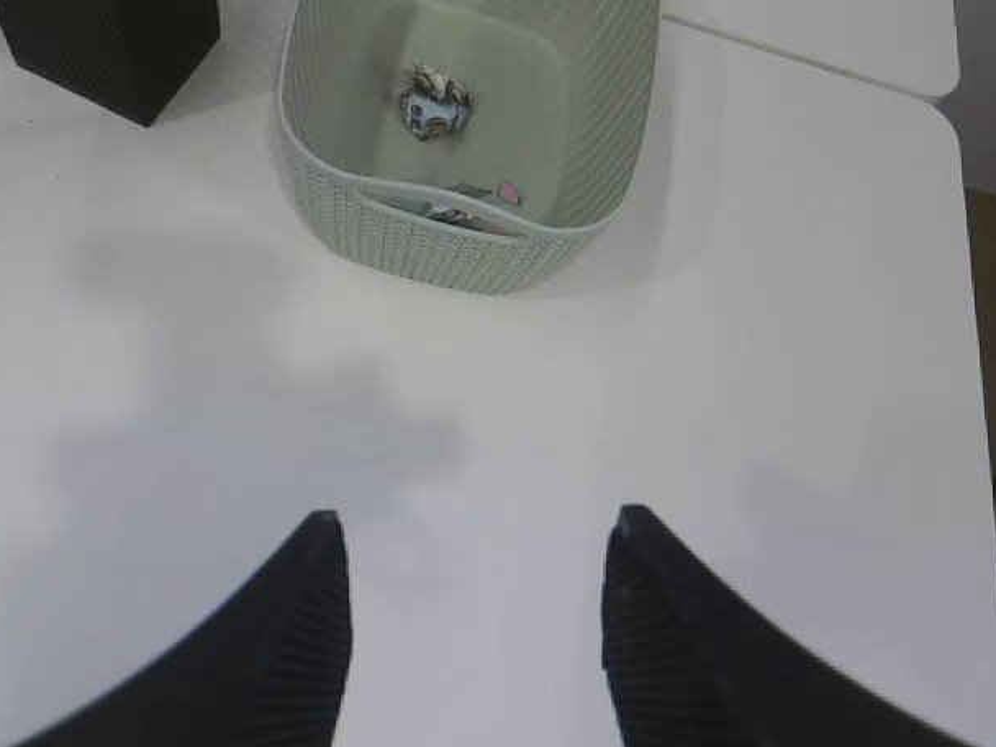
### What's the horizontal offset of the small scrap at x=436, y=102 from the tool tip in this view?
Left: 0.013 meters

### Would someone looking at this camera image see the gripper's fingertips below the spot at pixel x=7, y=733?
No

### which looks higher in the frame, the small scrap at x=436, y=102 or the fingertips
The small scrap at x=436, y=102

